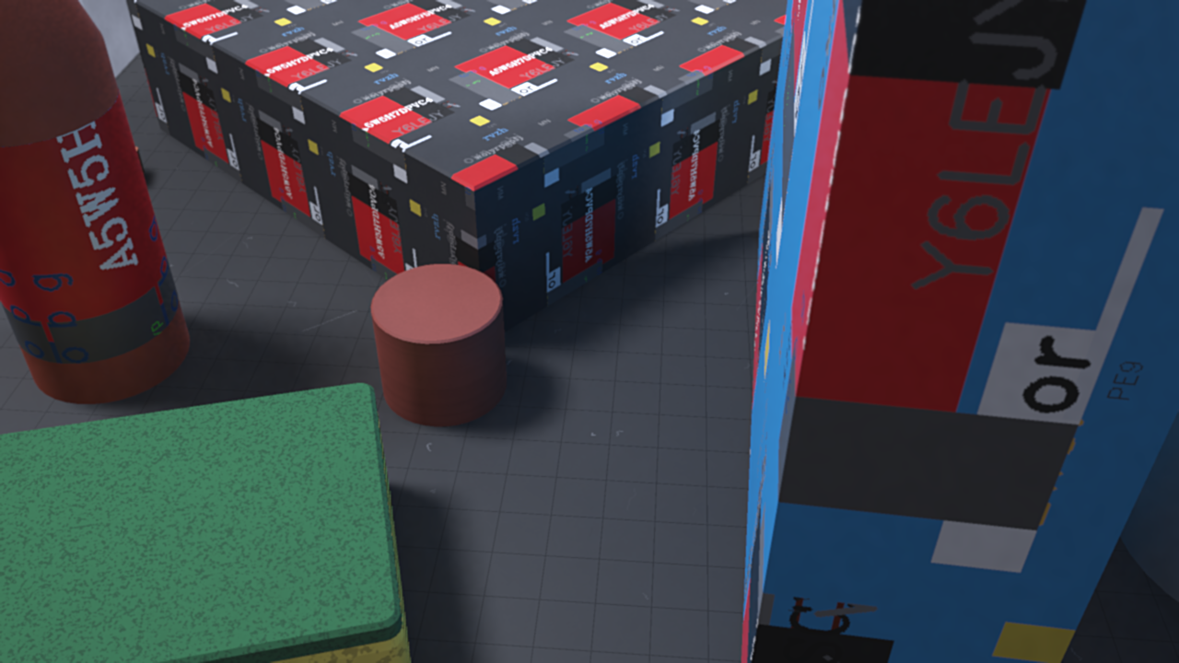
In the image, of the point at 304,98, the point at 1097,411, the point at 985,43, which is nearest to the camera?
the point at 985,43

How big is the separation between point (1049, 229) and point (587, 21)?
26.1 centimetres

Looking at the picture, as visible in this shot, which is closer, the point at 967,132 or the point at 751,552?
the point at 967,132

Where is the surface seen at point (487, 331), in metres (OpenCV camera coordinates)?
(-0.027, 0.000, 0.288)

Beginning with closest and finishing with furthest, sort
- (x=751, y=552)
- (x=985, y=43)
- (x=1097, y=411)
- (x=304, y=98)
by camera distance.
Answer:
1. (x=985, y=43)
2. (x=1097, y=411)
3. (x=751, y=552)
4. (x=304, y=98)

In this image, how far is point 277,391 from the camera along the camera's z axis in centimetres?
31.1

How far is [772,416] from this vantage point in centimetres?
21.6

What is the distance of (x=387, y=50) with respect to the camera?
1.181 ft

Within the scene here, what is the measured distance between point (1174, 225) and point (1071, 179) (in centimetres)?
1.5

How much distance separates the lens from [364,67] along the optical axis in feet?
1.147

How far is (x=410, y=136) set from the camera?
31.5 cm

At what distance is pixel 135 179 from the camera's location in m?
0.286

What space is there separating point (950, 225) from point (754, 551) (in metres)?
0.107

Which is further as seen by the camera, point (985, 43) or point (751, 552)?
point (751, 552)

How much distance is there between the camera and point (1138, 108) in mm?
131

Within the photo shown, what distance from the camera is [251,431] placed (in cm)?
24.9

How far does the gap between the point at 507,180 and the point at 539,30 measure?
9.4cm

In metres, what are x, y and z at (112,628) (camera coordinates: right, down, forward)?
(-0.090, 0.056, 0.207)

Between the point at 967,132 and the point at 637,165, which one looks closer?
the point at 967,132

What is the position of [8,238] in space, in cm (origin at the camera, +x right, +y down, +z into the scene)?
(-14.4, -2.3, 27.2)

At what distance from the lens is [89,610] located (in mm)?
210

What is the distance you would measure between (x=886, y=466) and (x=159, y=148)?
0.337 m

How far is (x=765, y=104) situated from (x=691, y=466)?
0.153 meters
